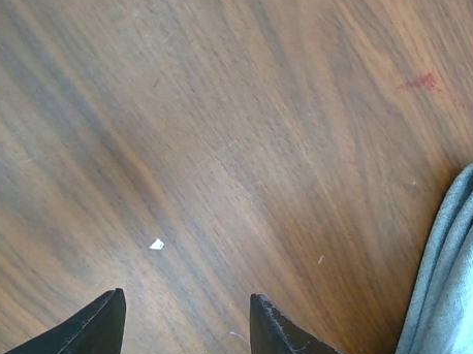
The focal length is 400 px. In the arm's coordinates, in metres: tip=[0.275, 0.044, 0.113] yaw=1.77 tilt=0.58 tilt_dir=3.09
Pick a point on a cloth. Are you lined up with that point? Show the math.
Cloth: pixel (468, 316)
Where the gripper would land: (165, 232)
Gap right in the image ≈ 0.211 m
Gap up in the image ≈ -0.065 m
Image right, in the arm's axes = (cos(yaw), sin(yaw)) = (cos(1.77), sin(1.77)) = (-0.198, 0.980)
Image up, in the arm's axes = (-sin(yaw), cos(yaw)) = (-0.980, -0.198)
Move = gap right * image right + gap up * image up = 0.211 * (-0.198, 0.980) + (-0.065) * (-0.980, -0.198) = (0.022, 0.220) m
Goal = tip + move = (0.275, 0.044) + (0.022, 0.220) = (0.297, 0.264) m
Distance to move = sqrt(0.022^2 + 0.220^2) = 0.221 m
Lined up (within 0.02 m)? 0.221 >= 0.02, so no
